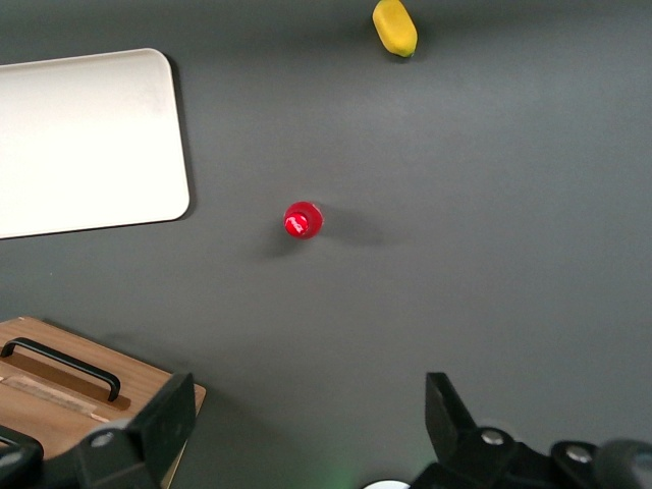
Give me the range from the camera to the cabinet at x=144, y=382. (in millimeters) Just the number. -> 630
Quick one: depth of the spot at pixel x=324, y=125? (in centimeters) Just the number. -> 62.9
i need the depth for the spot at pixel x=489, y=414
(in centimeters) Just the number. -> 68.1
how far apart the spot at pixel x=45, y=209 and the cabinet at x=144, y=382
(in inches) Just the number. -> 13.0
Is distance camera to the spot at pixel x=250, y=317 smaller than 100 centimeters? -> yes
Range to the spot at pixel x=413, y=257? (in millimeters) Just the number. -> 651
